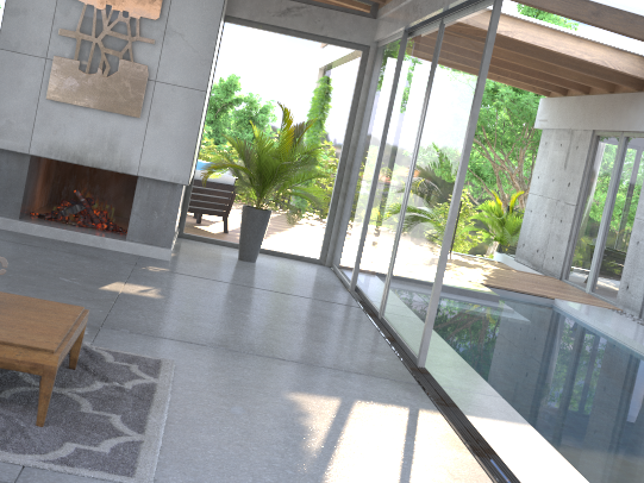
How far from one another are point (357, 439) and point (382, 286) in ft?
13.9

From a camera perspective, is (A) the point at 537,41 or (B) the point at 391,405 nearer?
(B) the point at 391,405

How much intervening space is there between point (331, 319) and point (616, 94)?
893cm

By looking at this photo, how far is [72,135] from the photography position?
33.5 ft

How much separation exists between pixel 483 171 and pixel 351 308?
2883cm

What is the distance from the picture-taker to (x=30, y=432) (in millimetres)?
4496

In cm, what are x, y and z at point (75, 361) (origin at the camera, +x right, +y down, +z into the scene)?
(-132, 64, 565)

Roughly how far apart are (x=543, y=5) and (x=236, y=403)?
23.5ft

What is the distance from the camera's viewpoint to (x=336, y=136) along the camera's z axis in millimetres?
12624

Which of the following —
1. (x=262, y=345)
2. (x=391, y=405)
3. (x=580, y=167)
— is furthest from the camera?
(x=580, y=167)

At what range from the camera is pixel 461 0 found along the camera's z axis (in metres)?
8.05

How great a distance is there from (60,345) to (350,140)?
8152 mm

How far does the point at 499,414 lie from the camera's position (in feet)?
22.2

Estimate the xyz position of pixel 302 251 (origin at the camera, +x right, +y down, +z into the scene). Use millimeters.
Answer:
(-230, 120, 12747)

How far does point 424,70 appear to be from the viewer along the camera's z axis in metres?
9.68

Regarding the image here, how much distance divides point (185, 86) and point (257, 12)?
2.42 meters

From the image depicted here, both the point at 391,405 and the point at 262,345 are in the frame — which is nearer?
the point at 391,405

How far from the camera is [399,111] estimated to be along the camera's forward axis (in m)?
10.6

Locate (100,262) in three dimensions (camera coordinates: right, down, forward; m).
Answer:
(-1.99, 0.19, 9.49)

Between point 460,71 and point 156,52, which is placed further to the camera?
point 156,52

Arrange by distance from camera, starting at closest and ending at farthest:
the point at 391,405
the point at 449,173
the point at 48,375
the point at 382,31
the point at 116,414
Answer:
the point at 48,375
the point at 116,414
the point at 391,405
the point at 449,173
the point at 382,31

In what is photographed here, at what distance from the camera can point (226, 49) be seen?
1238cm

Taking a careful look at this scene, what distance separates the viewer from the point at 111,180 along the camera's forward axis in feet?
40.5
